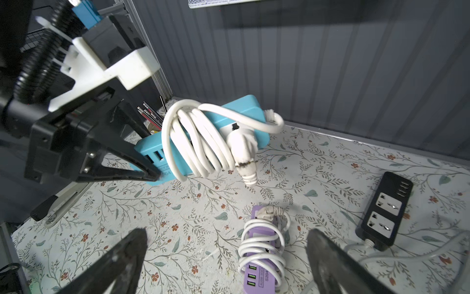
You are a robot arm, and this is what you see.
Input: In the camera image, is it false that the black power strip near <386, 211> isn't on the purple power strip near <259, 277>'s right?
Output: yes
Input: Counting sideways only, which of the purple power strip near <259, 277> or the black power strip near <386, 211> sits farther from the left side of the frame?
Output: the black power strip
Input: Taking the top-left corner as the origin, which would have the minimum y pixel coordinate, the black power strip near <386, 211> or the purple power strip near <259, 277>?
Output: the black power strip
